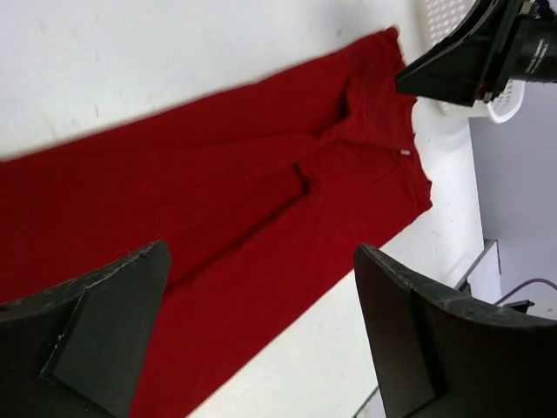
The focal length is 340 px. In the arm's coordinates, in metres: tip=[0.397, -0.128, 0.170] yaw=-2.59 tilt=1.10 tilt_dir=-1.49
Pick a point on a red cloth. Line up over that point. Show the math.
Red cloth: at (264, 178)
Spot straight below the gripper: (138, 239)
Gap right in the picture ≈ 0.121 m
Gap up in the picture ≈ 0.056 m
Picture right, in the arm's axes = (cos(yaw), sin(yaw)) = (cos(-2.59), sin(-2.59)) = (-0.852, -0.524)
Picture up, in the arm's axes = (-sin(yaw), cos(yaw)) = (0.524, -0.852)
Move = gap right × picture right + gap up × picture up = 0.121 × (-0.852, -0.524) + 0.056 × (0.524, -0.852) = (-0.074, -0.111) m
New position = tip + move = (0.397, -0.128) + (-0.074, -0.111) = (0.323, -0.239) m
Length of the move = √((-0.074)² + (-0.111)²) = 0.133 m
Already lined up (within 0.02 m)? 0.133 ≥ 0.02, so no
